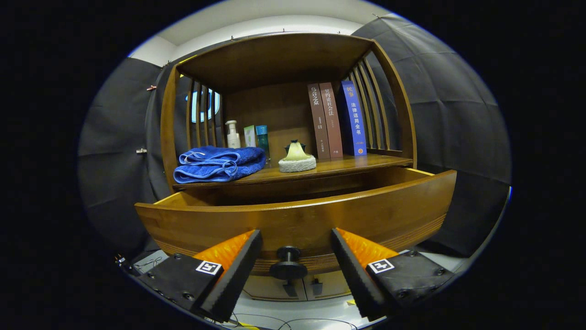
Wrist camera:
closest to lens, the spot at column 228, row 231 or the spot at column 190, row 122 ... The spot at column 228, row 231
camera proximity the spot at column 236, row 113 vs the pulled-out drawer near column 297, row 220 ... The pulled-out drawer near column 297, row 220
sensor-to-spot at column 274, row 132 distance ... 56 cm
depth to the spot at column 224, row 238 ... 14 cm
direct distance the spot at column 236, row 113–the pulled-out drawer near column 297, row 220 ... 57 cm
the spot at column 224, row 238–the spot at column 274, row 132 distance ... 49 cm
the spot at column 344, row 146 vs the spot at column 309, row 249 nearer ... The spot at column 309, row 249
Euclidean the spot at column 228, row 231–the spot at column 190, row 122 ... 36 cm
